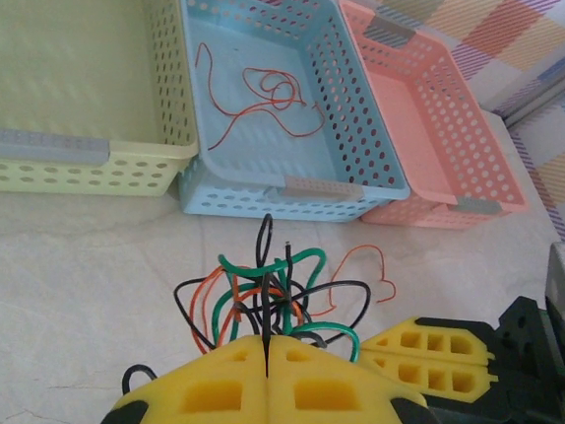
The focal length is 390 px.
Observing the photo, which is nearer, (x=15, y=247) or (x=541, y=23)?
(x=15, y=247)

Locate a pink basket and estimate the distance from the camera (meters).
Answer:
(417, 210), 0.425 meters

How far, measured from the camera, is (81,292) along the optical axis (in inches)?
10.48

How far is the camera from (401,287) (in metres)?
0.424

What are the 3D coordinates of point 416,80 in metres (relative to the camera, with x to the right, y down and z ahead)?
(0.215, -0.211, 0.626)

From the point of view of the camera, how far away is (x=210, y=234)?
33.9 cm

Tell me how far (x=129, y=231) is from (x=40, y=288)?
7.5cm

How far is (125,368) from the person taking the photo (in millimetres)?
259

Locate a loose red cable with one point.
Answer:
(280, 97)

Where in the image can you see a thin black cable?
[266, 314]

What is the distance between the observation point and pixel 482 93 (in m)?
0.769

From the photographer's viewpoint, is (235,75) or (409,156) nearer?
(235,75)

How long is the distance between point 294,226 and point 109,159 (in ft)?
0.650

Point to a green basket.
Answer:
(142,161)

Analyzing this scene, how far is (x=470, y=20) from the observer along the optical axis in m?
0.616

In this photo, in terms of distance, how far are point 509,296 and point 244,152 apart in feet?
1.290

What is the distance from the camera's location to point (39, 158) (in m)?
0.222

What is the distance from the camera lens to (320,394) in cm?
7.3

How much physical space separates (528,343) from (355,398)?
170mm

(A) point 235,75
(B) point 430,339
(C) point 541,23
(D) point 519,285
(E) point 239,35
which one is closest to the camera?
(B) point 430,339

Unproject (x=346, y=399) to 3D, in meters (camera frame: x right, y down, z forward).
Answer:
(0.012, 0.034, 0.070)

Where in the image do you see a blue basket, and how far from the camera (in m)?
[250, 202], 0.330 m
